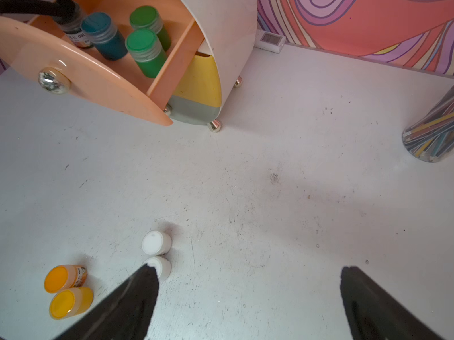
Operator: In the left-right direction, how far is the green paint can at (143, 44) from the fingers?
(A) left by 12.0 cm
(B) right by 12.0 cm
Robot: A
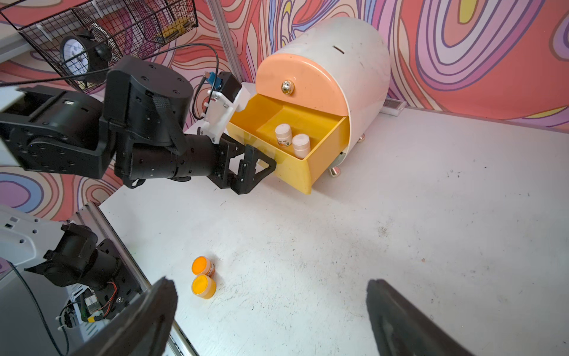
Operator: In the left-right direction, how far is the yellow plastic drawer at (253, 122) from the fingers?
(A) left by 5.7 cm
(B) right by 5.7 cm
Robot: A
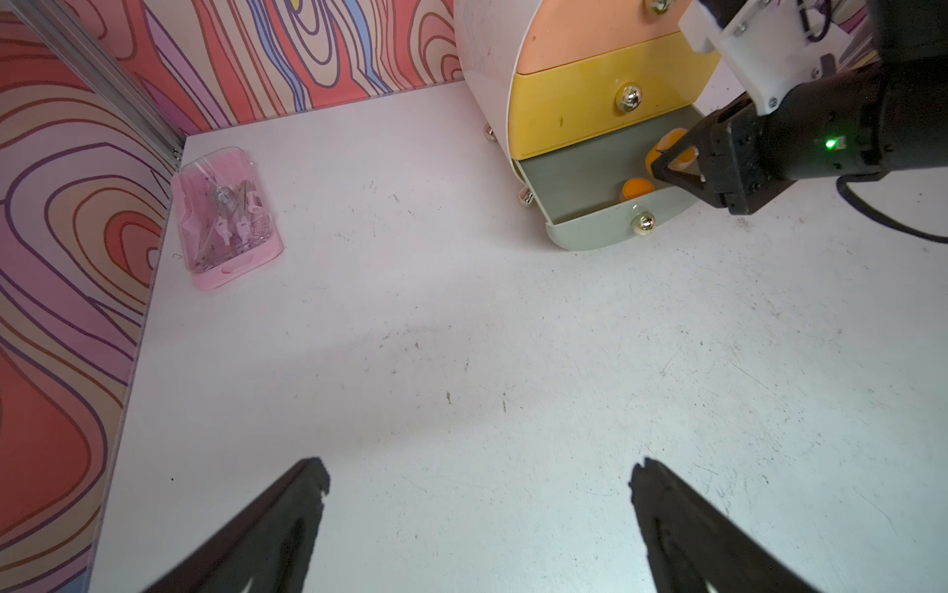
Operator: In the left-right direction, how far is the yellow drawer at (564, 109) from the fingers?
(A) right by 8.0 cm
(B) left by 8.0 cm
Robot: A
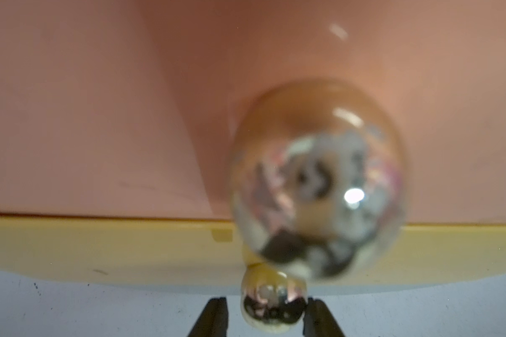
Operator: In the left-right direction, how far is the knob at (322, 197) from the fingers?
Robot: Right by 1.1 cm
